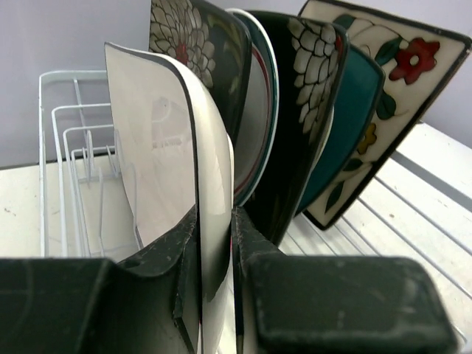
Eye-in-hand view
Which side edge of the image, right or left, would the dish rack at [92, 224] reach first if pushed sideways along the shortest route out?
left
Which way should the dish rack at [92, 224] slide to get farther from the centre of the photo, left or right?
left
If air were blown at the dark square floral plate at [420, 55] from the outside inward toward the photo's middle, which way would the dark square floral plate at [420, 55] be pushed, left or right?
left
